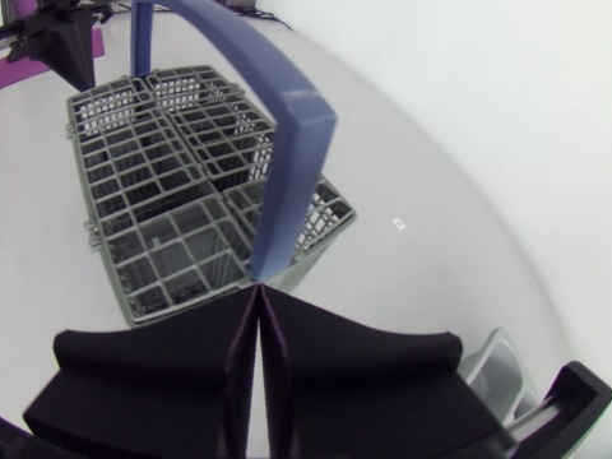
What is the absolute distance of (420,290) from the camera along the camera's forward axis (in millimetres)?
328

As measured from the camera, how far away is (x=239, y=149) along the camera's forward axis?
8.15 inches

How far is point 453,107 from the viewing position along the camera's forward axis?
50.2cm

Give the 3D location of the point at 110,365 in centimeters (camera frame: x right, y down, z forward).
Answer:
(-2.9, 2.2, 3.4)

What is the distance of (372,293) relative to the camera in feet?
0.995

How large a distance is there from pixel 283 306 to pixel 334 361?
0.040m

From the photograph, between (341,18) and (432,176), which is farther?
(341,18)

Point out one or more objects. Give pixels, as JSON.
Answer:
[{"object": "organizer", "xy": [500, 361]}, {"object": "basket", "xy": [172, 191]}]

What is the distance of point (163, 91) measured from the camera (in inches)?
8.36

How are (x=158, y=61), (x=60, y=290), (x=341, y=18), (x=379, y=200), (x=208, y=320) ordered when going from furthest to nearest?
(x=341, y=18) > (x=158, y=61) > (x=379, y=200) > (x=60, y=290) > (x=208, y=320)

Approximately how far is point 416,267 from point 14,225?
48.1cm

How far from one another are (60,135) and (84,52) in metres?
0.188

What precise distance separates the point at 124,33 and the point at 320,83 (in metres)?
0.520

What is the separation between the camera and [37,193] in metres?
0.227

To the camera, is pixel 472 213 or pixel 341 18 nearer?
pixel 472 213

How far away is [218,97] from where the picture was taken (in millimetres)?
219

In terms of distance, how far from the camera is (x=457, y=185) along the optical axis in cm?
49.6

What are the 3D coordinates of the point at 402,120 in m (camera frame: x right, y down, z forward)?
(0.214, -0.229, 0.571)
